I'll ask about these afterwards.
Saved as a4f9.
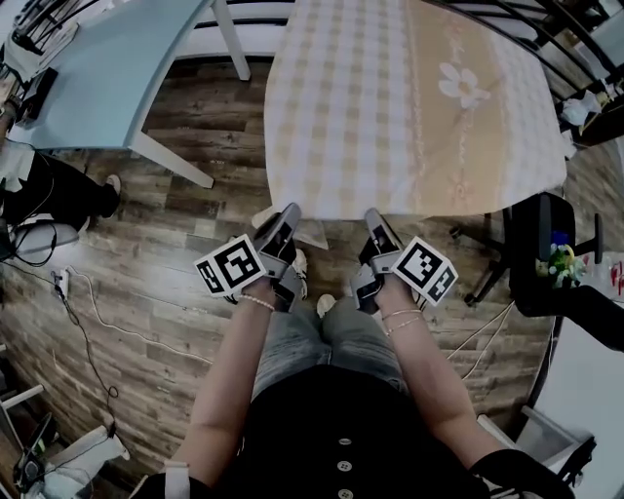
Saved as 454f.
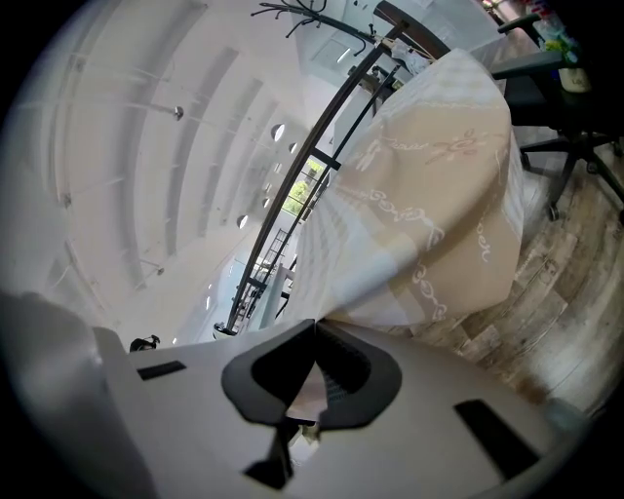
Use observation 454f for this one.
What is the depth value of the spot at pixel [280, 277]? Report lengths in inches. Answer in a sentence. The spot at pixel [280, 277] has a depth from the camera of 42.2 inches.
